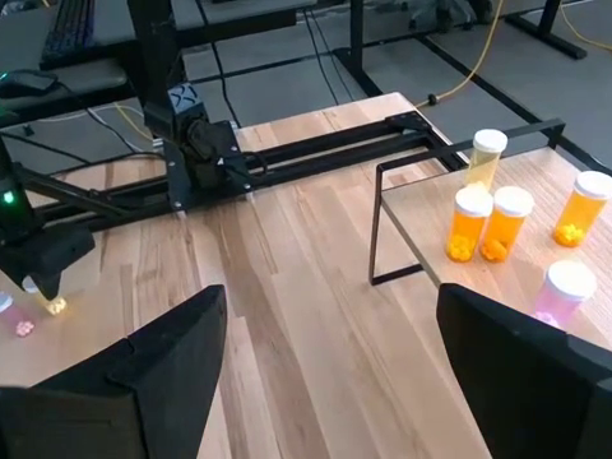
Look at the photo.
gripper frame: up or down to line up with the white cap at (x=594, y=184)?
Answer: down
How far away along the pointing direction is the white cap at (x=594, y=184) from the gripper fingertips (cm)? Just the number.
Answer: 20.5
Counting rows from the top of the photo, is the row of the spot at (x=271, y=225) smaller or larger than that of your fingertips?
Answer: smaller
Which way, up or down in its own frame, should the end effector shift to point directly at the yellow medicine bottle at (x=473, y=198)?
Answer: down
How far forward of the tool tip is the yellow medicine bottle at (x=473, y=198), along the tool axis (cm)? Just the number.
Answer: 19.8
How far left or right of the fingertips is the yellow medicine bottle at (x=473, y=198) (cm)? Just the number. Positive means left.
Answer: -11.7
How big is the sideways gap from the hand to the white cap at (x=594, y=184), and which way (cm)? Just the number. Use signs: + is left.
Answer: -21.0
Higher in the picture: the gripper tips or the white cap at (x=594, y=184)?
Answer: the white cap at (x=594, y=184)
